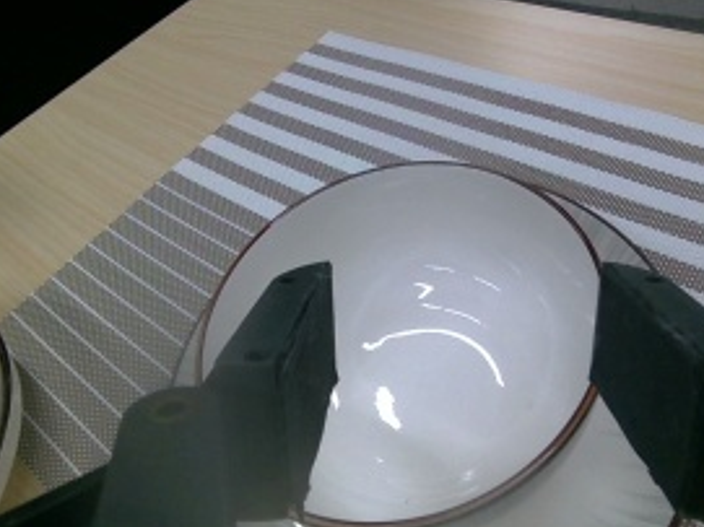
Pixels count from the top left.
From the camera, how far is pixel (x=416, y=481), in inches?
7.6 in

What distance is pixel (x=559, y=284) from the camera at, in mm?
166 mm

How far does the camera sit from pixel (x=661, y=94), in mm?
277 mm

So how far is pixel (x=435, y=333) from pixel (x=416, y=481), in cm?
5.7 cm

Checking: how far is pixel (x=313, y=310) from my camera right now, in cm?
9.1 cm

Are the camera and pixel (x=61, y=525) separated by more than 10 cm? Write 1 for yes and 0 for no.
0

